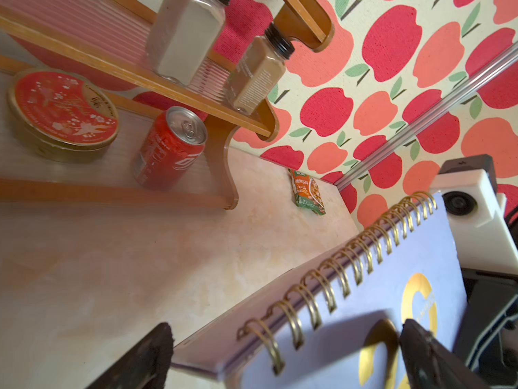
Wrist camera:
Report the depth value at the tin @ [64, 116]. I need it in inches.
10 in
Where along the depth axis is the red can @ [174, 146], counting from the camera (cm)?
27 cm
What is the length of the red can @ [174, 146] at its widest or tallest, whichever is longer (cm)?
12 cm
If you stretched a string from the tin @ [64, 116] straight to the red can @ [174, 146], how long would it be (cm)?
12 cm
